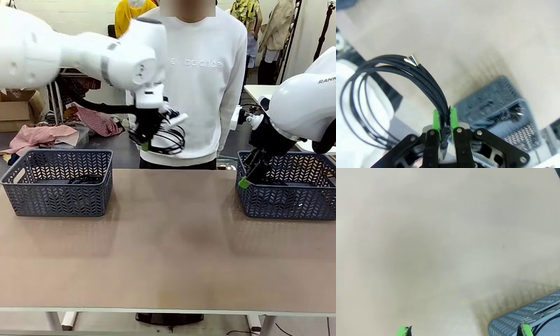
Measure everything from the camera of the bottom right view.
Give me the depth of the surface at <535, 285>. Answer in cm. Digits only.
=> 35.0
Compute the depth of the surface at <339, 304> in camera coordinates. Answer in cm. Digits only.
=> 31.6
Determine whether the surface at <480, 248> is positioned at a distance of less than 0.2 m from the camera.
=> No
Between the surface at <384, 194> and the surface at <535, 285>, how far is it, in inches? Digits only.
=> 13.3
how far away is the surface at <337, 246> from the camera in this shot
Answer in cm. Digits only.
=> 33.1
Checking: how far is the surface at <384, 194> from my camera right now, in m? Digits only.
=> 0.352
